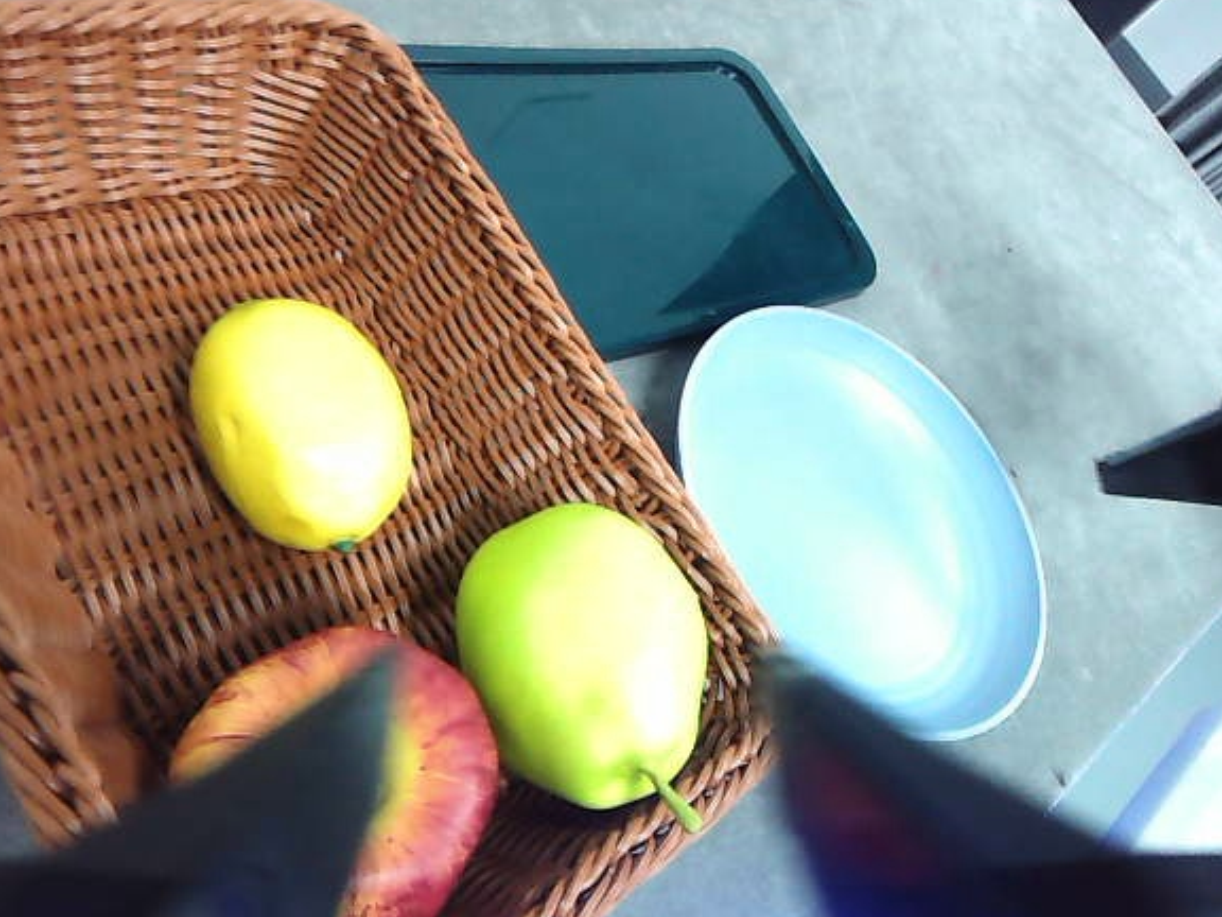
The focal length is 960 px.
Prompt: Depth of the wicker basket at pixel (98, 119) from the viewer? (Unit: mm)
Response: Approximately 302mm

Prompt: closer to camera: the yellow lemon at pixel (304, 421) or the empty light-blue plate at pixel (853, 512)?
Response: The yellow lemon

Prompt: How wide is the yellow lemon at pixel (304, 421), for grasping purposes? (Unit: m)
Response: Approximately 0.056m

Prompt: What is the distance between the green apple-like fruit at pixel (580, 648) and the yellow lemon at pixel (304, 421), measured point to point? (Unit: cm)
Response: Approximately 9.5cm

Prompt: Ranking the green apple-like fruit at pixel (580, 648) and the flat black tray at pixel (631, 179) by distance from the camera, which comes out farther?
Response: The flat black tray

